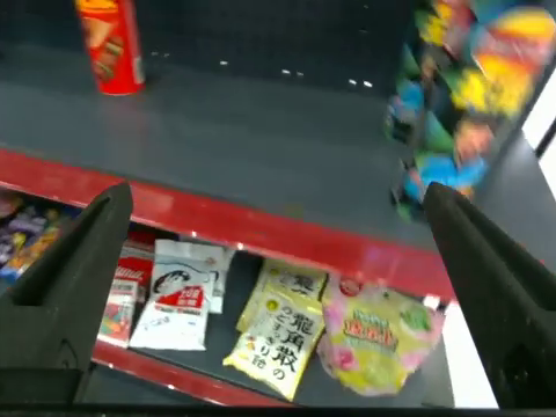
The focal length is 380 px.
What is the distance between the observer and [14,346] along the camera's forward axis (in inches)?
2.55

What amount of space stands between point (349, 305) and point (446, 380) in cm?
82.3

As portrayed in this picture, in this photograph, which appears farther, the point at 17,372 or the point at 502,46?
the point at 502,46

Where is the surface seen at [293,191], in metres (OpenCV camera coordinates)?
(0.015, -0.016, 0.374)

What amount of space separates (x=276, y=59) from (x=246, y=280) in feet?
1.448

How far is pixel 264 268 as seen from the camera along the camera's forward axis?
0.804 m

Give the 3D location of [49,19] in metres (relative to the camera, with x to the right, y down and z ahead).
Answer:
(-0.395, -0.328, 0.628)

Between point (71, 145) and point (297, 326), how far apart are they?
0.495m

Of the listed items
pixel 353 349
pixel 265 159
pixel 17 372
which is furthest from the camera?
pixel 353 349

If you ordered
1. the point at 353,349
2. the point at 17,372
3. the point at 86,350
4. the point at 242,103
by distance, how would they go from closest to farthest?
the point at 17,372, the point at 86,350, the point at 242,103, the point at 353,349

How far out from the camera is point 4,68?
0.579 m

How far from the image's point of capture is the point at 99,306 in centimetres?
9.5

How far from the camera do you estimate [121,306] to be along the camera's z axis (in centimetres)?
70.1

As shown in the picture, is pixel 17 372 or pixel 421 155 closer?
pixel 17 372

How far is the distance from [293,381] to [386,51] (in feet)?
1.743

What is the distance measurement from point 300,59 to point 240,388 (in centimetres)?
54.0

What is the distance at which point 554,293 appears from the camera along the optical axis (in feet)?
0.280

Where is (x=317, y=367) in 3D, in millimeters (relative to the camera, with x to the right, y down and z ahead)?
(70, 281, 677)

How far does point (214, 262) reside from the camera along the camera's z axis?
2.509ft

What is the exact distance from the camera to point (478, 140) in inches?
11.61

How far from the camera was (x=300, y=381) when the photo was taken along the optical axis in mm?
657

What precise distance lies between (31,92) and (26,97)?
0.019 m
